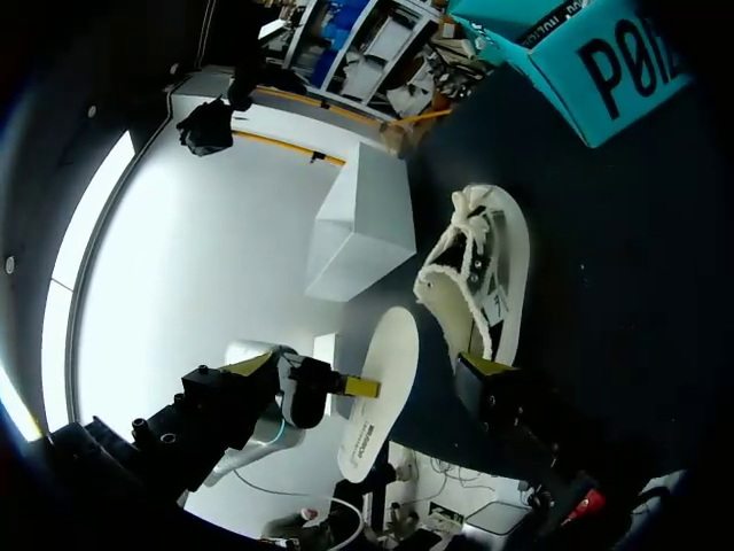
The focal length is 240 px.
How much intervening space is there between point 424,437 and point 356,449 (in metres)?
0.145

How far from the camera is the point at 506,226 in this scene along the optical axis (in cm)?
25.0

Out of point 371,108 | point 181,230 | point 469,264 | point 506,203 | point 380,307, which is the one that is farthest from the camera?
point 371,108

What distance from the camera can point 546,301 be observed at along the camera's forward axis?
0.220 m

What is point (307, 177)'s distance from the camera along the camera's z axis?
192.0 cm

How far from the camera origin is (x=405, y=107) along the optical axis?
82.37 inches

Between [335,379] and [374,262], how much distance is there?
0.879 ft

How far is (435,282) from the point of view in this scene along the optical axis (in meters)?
0.289

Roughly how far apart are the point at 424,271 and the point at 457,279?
0.221 feet

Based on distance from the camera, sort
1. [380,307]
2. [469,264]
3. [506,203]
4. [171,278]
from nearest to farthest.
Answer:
[469,264]
[506,203]
[380,307]
[171,278]

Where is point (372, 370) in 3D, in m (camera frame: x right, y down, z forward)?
(0.005, 0.127, 0.299)

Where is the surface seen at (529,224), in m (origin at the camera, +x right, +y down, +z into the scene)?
(0.206, -0.062, 0.257)

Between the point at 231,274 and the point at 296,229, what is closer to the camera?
the point at 231,274

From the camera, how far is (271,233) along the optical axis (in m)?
1.656

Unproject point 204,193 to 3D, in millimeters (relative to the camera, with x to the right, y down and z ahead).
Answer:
(-1267, -616, 1496)

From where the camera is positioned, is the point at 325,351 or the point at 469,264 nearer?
the point at 469,264

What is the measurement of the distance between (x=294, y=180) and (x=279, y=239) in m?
0.557

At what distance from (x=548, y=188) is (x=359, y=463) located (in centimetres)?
42.0

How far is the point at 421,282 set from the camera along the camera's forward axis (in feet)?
0.954

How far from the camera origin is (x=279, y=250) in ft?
5.412

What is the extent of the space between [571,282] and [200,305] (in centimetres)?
172.1

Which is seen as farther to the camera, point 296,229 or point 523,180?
point 296,229

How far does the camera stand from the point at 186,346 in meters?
1.166
